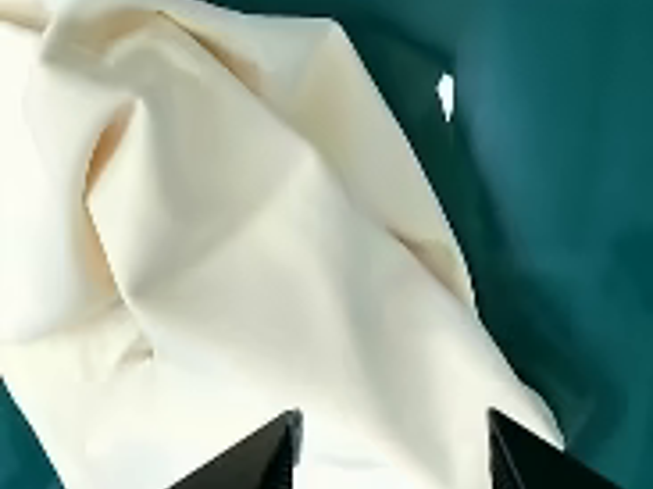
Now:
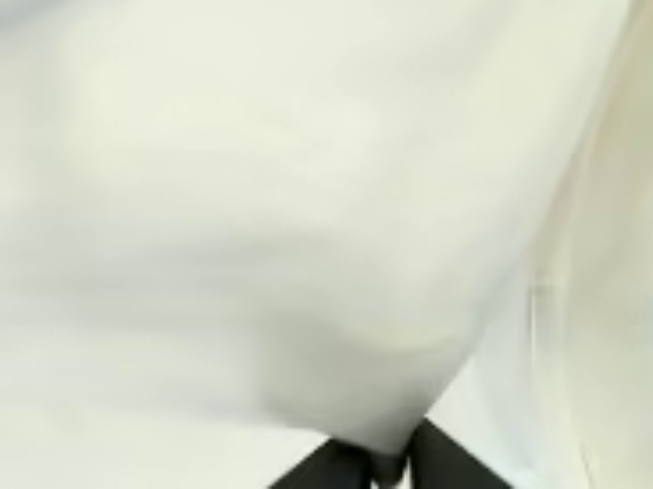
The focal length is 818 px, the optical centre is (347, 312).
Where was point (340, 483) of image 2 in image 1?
on the gripper
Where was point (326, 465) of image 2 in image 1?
on the gripper
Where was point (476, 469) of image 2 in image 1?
on the gripper
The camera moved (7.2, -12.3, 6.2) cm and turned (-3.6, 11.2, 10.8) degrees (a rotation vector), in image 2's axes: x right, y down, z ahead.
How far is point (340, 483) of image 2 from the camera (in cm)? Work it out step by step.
In image 1: it moves with the camera, so can't triangulate
Depth: about 12.9 cm
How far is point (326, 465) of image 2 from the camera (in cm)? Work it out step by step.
In image 1: it moves with the camera, so can't triangulate
Depth: about 13.6 cm
